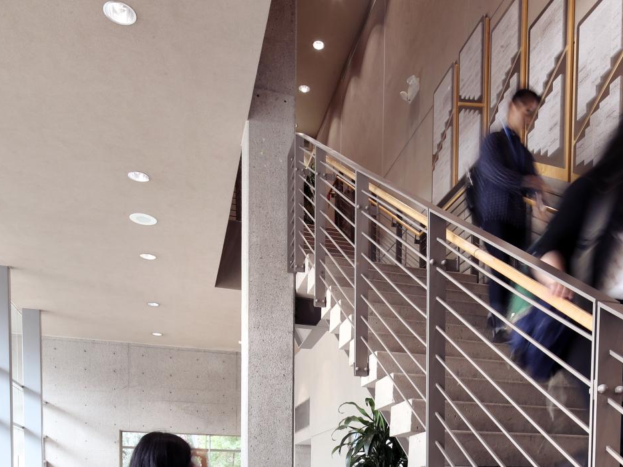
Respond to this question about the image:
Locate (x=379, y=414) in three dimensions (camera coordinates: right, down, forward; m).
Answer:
(0.44, 1.15, 5.26)

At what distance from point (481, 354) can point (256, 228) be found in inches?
76.2

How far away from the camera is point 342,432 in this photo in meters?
6.85

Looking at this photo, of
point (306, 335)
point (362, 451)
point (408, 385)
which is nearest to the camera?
point (408, 385)

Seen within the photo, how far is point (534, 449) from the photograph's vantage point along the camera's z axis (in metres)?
2.97

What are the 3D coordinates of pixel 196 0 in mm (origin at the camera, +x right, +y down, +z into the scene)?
(-573, -1175, 4243)

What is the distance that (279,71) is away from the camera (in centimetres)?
581

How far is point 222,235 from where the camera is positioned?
29.3 ft

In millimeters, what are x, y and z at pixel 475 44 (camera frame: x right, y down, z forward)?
(1244, -1432, 6209)

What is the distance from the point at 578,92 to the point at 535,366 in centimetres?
237

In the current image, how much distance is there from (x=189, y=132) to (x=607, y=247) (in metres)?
3.90

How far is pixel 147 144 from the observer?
6381 mm

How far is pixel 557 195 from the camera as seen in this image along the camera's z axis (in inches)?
160

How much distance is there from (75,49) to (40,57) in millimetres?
259

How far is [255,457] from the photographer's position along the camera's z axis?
16.3ft

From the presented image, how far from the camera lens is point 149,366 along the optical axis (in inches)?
670

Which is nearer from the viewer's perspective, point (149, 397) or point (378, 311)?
point (378, 311)

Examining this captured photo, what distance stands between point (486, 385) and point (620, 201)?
1052 millimetres

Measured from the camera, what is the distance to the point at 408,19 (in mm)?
7989

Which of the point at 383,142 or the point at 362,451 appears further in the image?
the point at 383,142

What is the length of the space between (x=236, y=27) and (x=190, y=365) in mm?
13491

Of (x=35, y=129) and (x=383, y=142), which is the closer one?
(x=35, y=129)

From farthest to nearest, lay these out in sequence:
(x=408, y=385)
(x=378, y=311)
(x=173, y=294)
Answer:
(x=173, y=294) → (x=378, y=311) → (x=408, y=385)
